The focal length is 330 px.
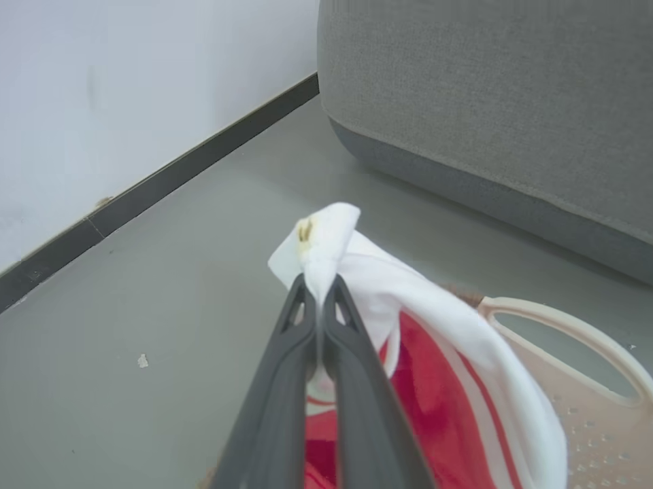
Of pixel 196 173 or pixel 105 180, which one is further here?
pixel 196 173

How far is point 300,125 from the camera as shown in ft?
2.263

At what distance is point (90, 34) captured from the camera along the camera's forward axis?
36.8 centimetres

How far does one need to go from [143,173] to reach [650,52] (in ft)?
1.927

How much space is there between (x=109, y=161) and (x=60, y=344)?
25.0 cm

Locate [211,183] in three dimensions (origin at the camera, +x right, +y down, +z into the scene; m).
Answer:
(-0.206, -0.109, 0.591)

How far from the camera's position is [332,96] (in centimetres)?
44.1

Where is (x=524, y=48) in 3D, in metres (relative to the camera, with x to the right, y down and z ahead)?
(0.164, -0.163, 0.264)

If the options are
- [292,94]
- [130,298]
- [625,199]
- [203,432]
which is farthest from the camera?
[292,94]

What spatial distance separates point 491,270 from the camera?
0.442 metres

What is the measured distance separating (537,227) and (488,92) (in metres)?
0.156

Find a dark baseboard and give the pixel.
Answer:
(95, 221)

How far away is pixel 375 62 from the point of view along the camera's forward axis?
0.362 meters

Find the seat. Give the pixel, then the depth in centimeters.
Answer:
(537,102), 27.8 centimeters

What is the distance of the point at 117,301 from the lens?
1.453ft

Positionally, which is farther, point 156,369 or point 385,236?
point 385,236

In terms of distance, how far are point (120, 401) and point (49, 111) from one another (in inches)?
13.65

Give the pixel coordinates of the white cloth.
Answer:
[434,319]

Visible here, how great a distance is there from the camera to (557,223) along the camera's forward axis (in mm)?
334

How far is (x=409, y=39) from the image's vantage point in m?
0.323
